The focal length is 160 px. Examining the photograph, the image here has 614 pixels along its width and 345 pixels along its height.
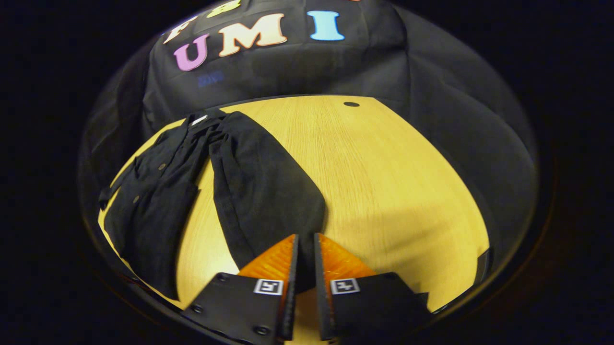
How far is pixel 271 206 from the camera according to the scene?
18.4cm

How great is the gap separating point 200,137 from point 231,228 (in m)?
0.30

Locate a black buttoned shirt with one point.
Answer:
[158, 191]

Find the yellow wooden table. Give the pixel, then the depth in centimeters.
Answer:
(384, 166), 22.8 centimeters

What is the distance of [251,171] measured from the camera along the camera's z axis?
0.23 meters

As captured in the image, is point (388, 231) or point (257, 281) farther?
point (388, 231)

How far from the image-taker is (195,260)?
140 mm

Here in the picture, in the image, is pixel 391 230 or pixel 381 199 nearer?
pixel 391 230

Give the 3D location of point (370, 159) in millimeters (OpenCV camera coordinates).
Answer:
(109, -52, 240)

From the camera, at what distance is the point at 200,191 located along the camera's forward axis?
0.22 metres

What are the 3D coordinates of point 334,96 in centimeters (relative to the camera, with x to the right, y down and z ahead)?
(12.2, -41.0, 52.2)

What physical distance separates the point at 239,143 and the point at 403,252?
1.070 ft

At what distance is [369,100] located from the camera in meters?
0.48

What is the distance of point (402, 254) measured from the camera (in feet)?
0.45

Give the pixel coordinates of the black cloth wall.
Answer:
[289,71]

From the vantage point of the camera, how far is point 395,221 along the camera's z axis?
0.17 m

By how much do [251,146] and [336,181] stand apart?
16.3 cm

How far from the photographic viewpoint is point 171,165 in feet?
0.85

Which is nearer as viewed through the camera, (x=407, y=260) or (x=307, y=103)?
(x=407, y=260)

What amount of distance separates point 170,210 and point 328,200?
0.24 m
